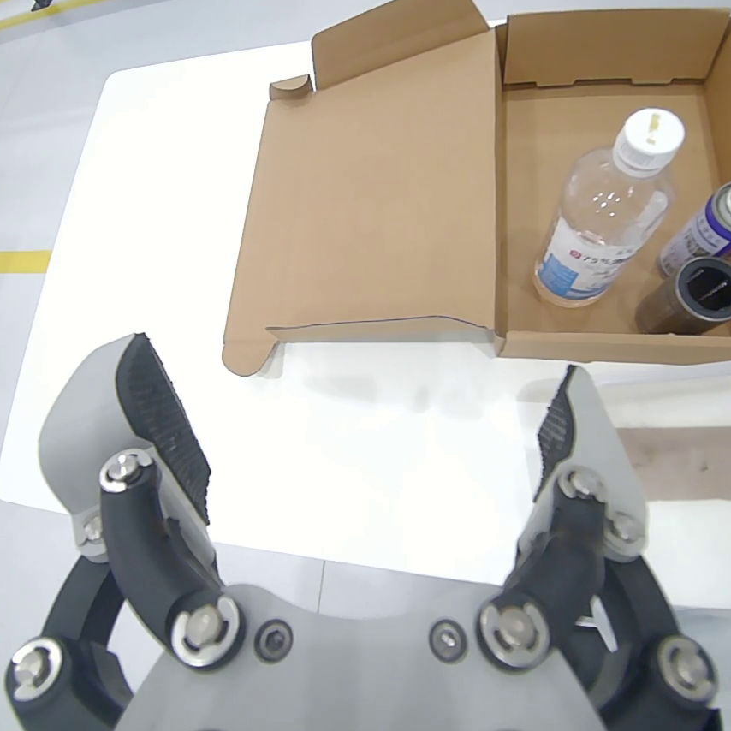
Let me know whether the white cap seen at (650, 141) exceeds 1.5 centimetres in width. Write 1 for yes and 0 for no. 1
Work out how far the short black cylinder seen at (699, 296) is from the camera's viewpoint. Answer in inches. 11.8 inches from the camera.
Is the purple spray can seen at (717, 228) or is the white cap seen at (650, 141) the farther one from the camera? Farther: the purple spray can
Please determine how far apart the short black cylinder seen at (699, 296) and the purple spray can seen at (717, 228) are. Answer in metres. That's roughly 0.050 metres.
